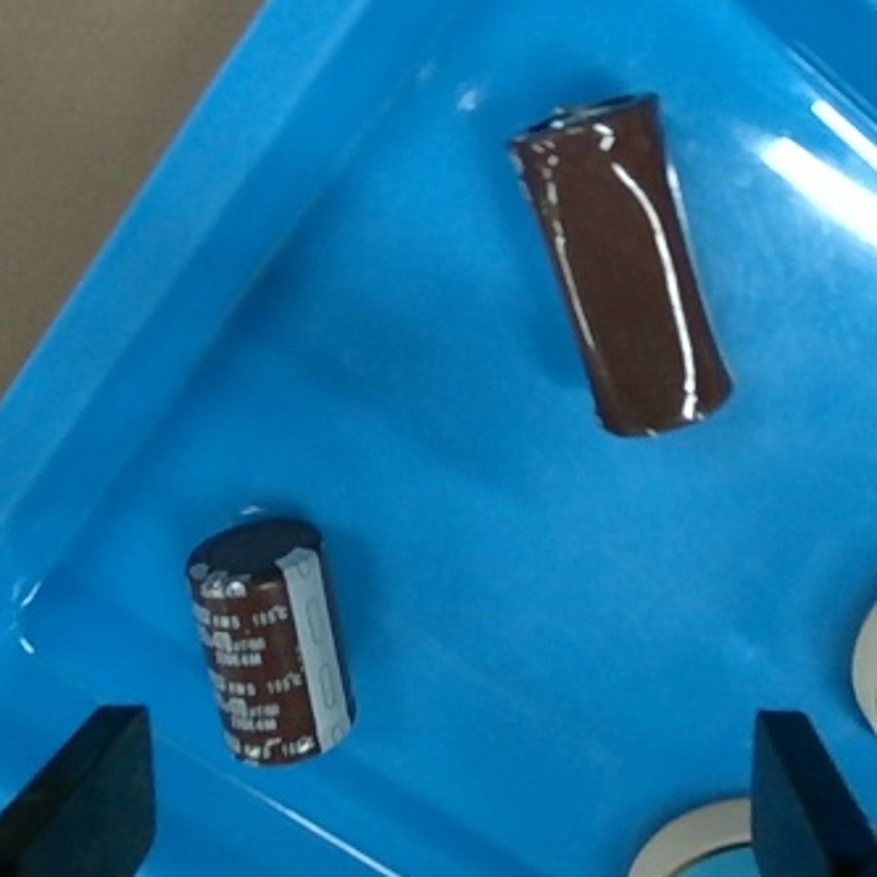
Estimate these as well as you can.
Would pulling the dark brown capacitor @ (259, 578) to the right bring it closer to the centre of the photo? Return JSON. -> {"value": "yes"}
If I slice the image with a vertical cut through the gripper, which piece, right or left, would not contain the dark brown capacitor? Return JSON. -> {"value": "right"}
